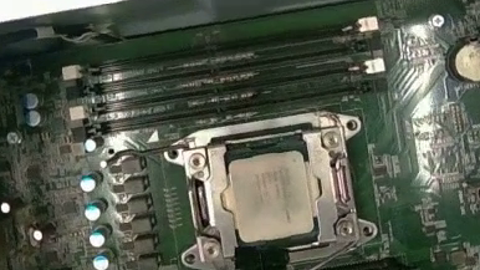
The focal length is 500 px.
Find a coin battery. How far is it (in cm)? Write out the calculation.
Position in the image: (471, 60)
Edges: (470, 82), (472, 38)
Size in pixels = √((472 - 470)² + (82 - 38)²) = 44 px
Real size ≈ 2.2 cm
Distance from the camera = focal length · real size / size in pixels = 500 · 2.2 / 44 = 25.0 cm
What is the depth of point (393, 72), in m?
0.256
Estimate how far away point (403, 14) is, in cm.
25.6
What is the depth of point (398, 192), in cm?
25.7
